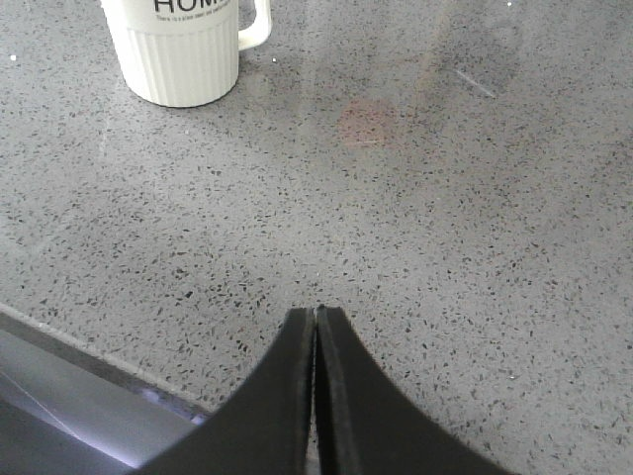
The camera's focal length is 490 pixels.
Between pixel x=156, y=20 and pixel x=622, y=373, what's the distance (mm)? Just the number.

290

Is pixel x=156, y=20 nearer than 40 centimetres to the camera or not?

yep

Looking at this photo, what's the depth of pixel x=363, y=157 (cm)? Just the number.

30.1

